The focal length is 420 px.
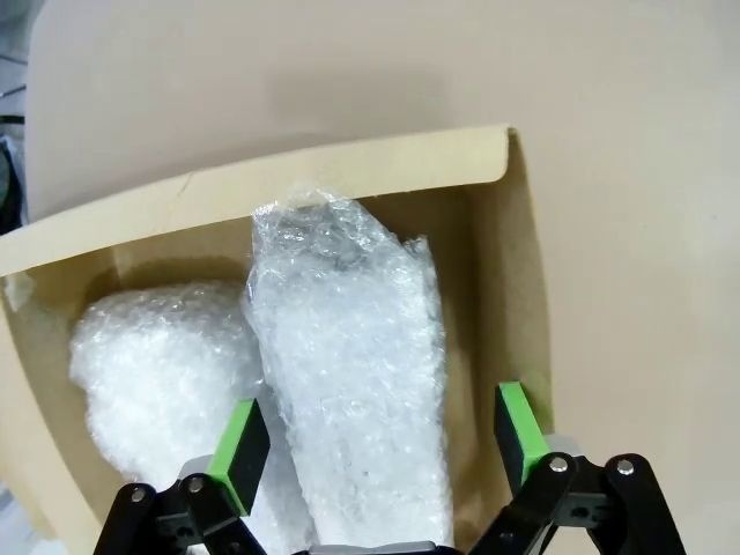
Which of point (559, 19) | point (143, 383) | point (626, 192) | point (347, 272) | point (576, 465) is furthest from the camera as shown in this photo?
point (626, 192)

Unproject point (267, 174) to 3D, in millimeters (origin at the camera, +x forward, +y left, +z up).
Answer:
(95, 25, 26)

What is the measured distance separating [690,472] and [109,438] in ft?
1.22

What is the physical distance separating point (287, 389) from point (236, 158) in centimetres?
11.3

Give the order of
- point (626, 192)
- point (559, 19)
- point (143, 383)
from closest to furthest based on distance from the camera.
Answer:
point (143, 383), point (559, 19), point (626, 192)

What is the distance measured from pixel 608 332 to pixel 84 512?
28.2cm

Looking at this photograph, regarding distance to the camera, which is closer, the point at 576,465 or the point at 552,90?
the point at 576,465

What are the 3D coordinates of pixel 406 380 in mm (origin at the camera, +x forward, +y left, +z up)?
(126, -10, -29)

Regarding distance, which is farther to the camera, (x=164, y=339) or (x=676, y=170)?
(x=676, y=170)

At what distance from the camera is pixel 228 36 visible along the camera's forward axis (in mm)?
167

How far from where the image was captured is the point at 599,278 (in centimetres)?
19.5

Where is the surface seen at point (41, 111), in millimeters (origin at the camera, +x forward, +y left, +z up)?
(175, 194, 101)

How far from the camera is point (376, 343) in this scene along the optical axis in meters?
0.12

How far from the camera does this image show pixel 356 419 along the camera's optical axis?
12.9 cm

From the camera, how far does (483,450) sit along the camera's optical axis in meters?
0.21

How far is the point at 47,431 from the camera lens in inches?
5.09

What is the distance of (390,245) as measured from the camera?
11.1cm

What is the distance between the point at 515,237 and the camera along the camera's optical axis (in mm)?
120

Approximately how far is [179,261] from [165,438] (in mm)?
88

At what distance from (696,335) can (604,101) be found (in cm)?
15.1

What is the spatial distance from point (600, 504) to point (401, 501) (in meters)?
0.08

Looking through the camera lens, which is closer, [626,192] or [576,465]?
[576,465]

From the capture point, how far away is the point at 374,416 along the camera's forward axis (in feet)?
0.42
